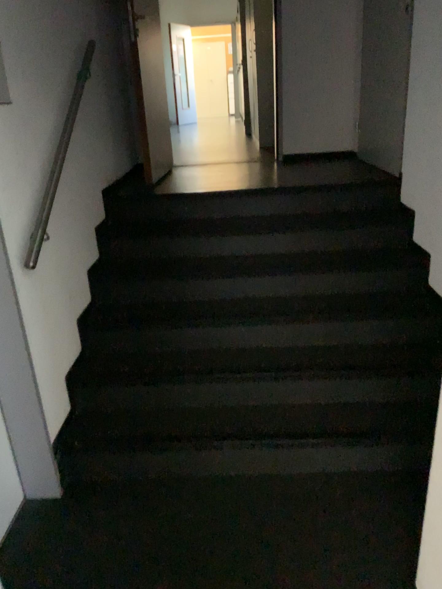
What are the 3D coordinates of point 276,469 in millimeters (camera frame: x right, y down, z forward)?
(247, 796, 2164)

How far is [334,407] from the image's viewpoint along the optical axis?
7.45 feet

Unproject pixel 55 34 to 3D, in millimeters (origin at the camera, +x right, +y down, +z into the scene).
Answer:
(-778, -1199, 2332)

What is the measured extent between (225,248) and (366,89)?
1.68 metres

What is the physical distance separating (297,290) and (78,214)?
1.24 metres

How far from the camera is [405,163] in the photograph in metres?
2.79

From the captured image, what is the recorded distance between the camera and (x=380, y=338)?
8.20 ft

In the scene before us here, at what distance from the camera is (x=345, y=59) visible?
392cm

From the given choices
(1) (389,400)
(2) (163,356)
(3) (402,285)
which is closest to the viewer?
(1) (389,400)

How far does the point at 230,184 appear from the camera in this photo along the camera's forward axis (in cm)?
341

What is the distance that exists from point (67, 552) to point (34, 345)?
2.59 feet

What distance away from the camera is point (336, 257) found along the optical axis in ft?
9.20

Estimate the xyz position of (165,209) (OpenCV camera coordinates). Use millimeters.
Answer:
(-344, -500, 3133)

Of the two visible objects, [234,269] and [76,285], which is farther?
[234,269]

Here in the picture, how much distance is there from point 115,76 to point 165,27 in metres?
0.62

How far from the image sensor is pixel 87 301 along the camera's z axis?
2725mm

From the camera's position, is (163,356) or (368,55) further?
(368,55)

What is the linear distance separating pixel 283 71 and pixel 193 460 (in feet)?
10.2

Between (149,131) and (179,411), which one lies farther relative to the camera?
(149,131)

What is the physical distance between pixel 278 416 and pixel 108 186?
1933 millimetres

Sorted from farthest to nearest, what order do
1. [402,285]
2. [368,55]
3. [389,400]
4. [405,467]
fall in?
[368,55], [402,285], [389,400], [405,467]

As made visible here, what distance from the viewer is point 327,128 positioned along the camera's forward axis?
411 centimetres

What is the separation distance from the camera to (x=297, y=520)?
1.93 m
